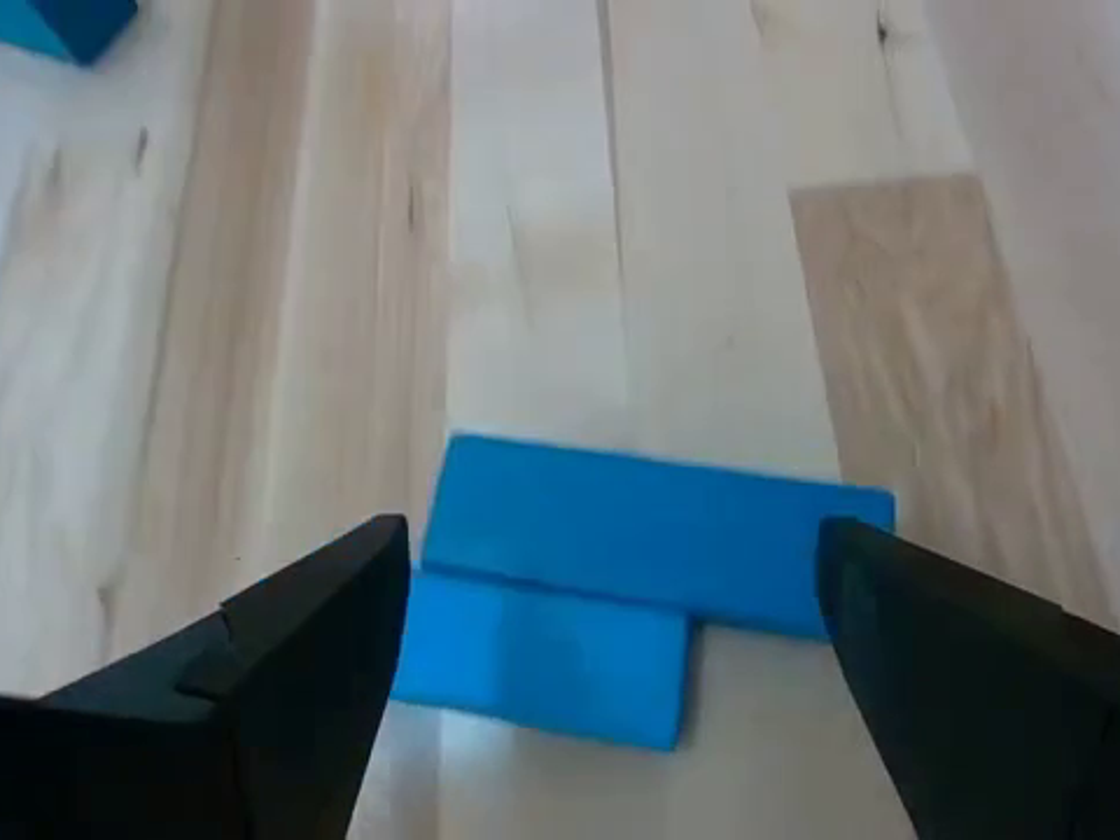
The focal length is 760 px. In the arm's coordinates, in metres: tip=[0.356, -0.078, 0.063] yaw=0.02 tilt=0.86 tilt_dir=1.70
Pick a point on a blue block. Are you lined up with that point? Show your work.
Blue block: pixel (547, 661)
Where the gripper would land if lowered straight down: (625, 622)
Error right in the image ≈ -0.014 m
Error up in the image ≈ -0.007 m
Image right, in the arm's axes = (cos(yaw), sin(yaw)) = (cos(0.02), sin(0.02)) = (1.000, 0.020)
Image up, in the arm's axes = (-sin(yaw), cos(yaw)) = (-0.020, 1.000)
Move = error right × image right + error up × image up = -0.014 × (1.000, 0.020) + (-0.007) × (-0.020, 1.000) = (-0.014, -0.007) m
Target = tip + move = (0.356, -0.078) + (-0.014, -0.007) = (0.342, -0.085) m
Distance to move = √((-0.014)² + (-0.007)²) = 0.016 m
Lined up (within 0.02 m)? 0.016 < 0.02, so yes
